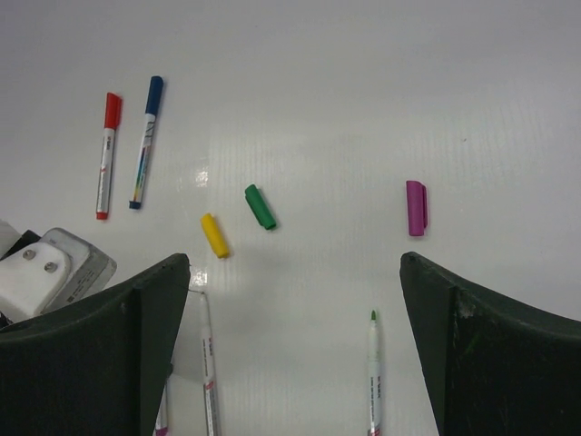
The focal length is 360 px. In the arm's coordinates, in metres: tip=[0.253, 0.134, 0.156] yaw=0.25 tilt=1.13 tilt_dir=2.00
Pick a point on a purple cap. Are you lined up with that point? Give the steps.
Purple cap: at (416, 190)
Spot straight below the gripper: (359, 276)
Error right in the picture: about 0.048 m
Error up in the picture: about 0.063 m
Picture right, in the arm's axes = (cos(yaw), sin(yaw)) = (cos(0.25), sin(0.25)) = (0.969, 0.247)
Picture up, in the arm's axes = (-sin(yaw), cos(yaw)) = (-0.247, 0.969)
Move = error right * picture right + error up * picture up = 0.048 * (0.969, 0.247) + 0.063 * (-0.247, 0.969) = (0.031, 0.073) m
Target = tip + move = (0.253, 0.134) + (0.031, 0.073) = (0.284, 0.207) m
Length of the move = sqrt(0.031^2 + 0.073^2) = 0.079 m
Lined up (within 0.02 m)? 0.079 >= 0.02, so no
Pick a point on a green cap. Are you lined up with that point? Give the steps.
Green cap: at (255, 200)
Spot straight below the gripper: (359, 276)
Error right in the picture: about -0.085 m
Error up in the picture: about 0.067 m
Picture right, in the arm's axes = (cos(yaw), sin(yaw)) = (cos(0.25), sin(0.25)) = (0.969, 0.247)
Picture up, in the arm's axes = (-sin(yaw), cos(yaw)) = (-0.247, 0.969)
Move = error right * picture right + error up * picture up = -0.085 * (0.969, 0.247) + 0.067 * (-0.247, 0.969) = (-0.099, 0.044) m
Target = tip + move = (0.253, 0.134) + (-0.099, 0.044) = (0.154, 0.178) m
Length of the move = sqrt((-0.099)^2 + 0.044^2) = 0.108 m
Lined up (within 0.02 m)? 0.108 >= 0.02, so no
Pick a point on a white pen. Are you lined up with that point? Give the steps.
White pen: at (374, 359)
Spot straight below the gripper: (359, 276)
Error right in the picture: about 0.009 m
Error up in the picture: about -0.060 m
Picture right, in the arm's axes = (cos(yaw), sin(yaw)) = (cos(0.25), sin(0.25)) = (0.969, 0.247)
Picture up, in the arm's axes = (-sin(yaw), cos(yaw)) = (-0.247, 0.969)
Move = error right * picture right + error up * picture up = 0.009 * (0.969, 0.247) + (-0.060) * (-0.247, 0.969) = (0.024, -0.056) m
Target = tip + move = (0.253, 0.134) + (0.024, -0.056) = (0.277, 0.078) m
Length of the move = sqrt(0.024^2 + (-0.056)^2) = 0.061 m
Lined up (within 0.02 m)? 0.061 >= 0.02, so no
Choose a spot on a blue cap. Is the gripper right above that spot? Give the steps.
Blue cap: at (156, 85)
Spot straight below the gripper: (359, 276)
Error right in the picture: about -0.201 m
Error up in the picture: about 0.201 m
Picture right, in the arm's axes = (cos(yaw), sin(yaw)) = (cos(0.25), sin(0.25)) = (0.969, 0.247)
Picture up, in the arm's axes = (-sin(yaw), cos(yaw)) = (-0.247, 0.969)
Move = error right * picture right + error up * picture up = -0.201 * (0.969, 0.247) + 0.201 * (-0.247, 0.969) = (-0.244, 0.145) m
Target = tip + move = (0.253, 0.134) + (-0.244, 0.145) = (0.009, 0.279) m
Length of the move = sqrt((-0.244)^2 + 0.145^2) = 0.284 m
Lined up (within 0.02 m)? 0.284 >= 0.02, so no
